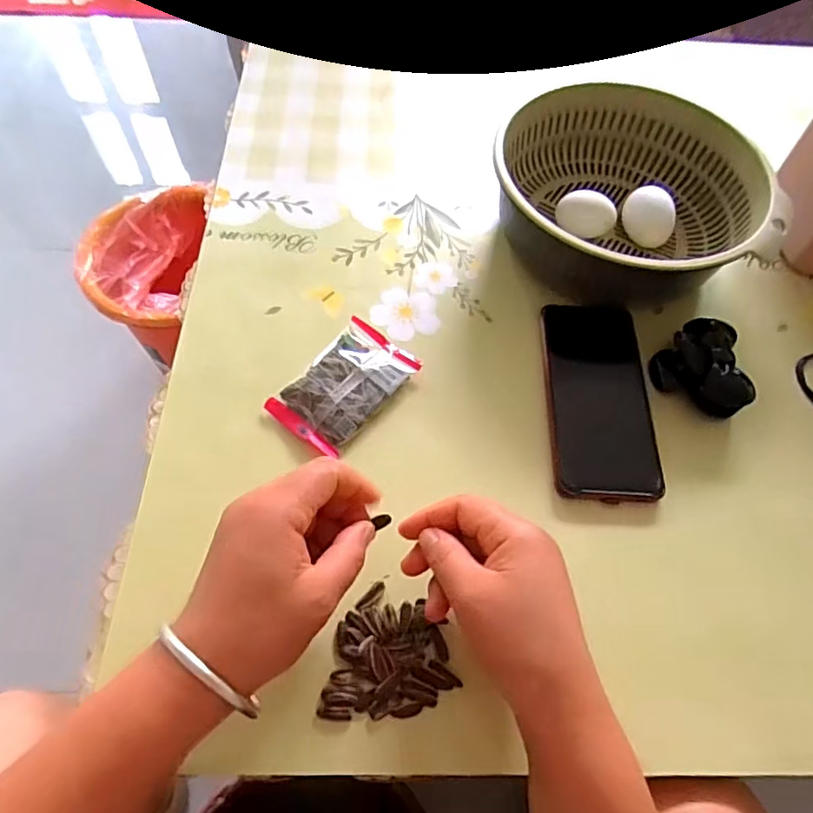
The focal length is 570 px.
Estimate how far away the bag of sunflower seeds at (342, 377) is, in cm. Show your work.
Edges: (387, 338), (293, 436)
Physical size: about 10.1 cm
Size in pixels = sqrt((387 - 293)^2 + (436 - 338)^2) = 136 px
Distance = focal length * physical size / size in pixels = 570 * 10.1 / 136 = 42.3 cm
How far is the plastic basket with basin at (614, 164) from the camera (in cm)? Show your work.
Edges: (500, 199), (786, 199)
Physical size: about 25.2 cm
Size in pixels = 786 - 500 = 286 px
Distance = focal length * physical size / size in pixels = 570 * 25.2 / 286 = 50.2 cm
